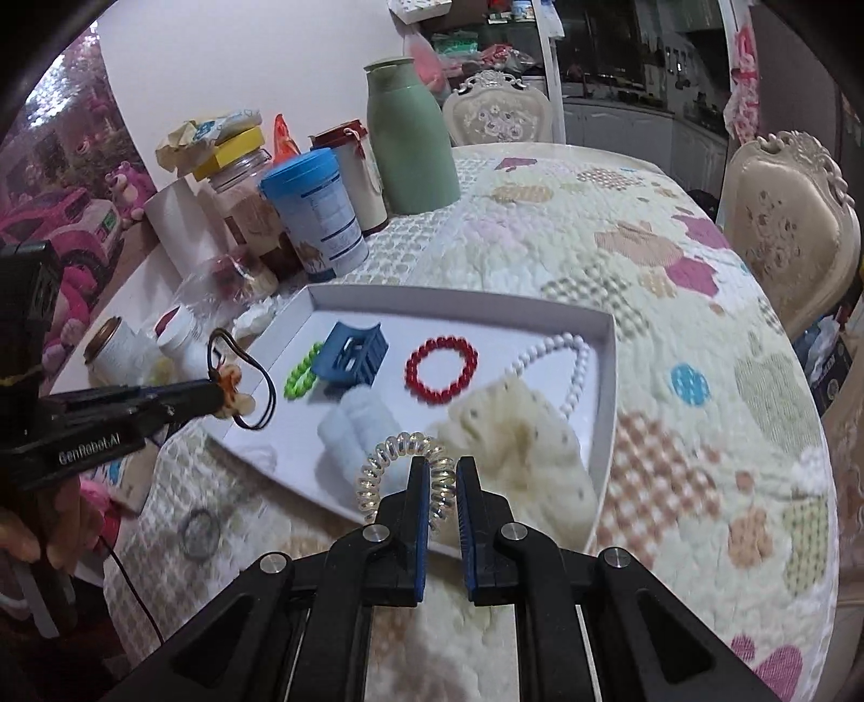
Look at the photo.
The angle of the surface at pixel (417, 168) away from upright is 1 degree.
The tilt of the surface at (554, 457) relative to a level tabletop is 11 degrees.
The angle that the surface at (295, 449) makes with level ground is 0 degrees.
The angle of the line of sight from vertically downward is 45 degrees.
